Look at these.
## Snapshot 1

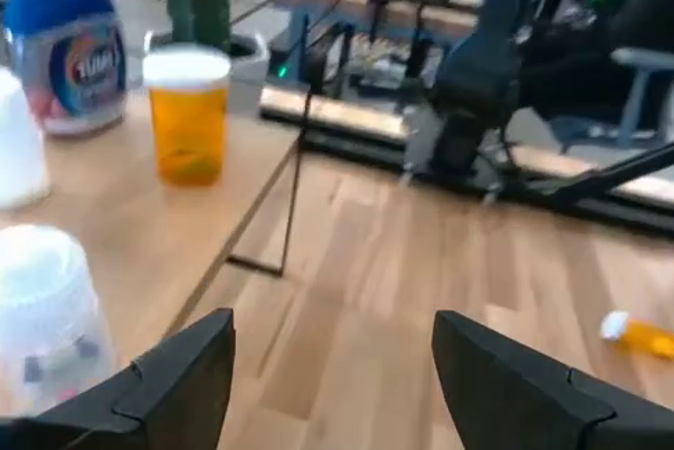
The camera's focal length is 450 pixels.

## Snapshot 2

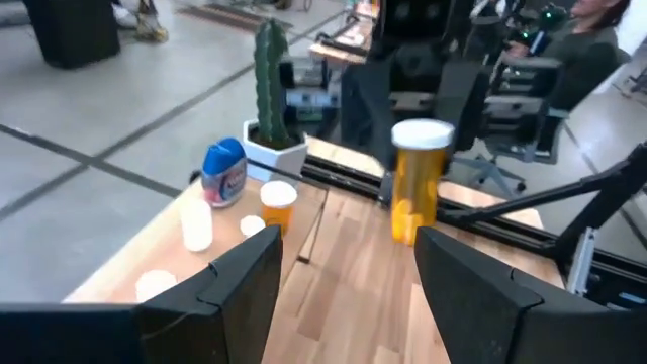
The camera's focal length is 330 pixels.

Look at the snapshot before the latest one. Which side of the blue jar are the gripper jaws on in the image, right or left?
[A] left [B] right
[B] right
